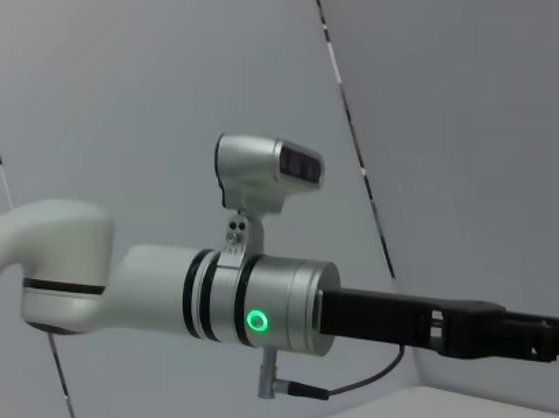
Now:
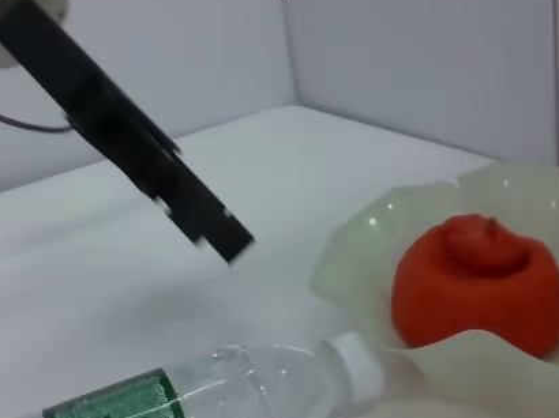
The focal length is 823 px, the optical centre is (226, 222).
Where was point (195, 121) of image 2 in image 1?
[323, 408]
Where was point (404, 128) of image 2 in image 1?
[539, 404]
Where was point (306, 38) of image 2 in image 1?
hidden
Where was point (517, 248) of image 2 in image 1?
out of view
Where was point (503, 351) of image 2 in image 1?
out of view
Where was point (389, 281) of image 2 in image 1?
out of view
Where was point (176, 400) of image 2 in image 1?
out of view
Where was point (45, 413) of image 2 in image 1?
out of view
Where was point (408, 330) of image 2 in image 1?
out of view
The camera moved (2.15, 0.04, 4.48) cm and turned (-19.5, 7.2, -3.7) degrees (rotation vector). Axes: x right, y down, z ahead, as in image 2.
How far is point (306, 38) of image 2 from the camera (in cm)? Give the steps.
Same point in image 1: hidden, so can't triangulate
Depth by eye ≈ 92.6 cm
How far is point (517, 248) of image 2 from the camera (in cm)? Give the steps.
Same point in image 1: out of view, so can't triangulate
Depth by eye ≈ 41.8 cm
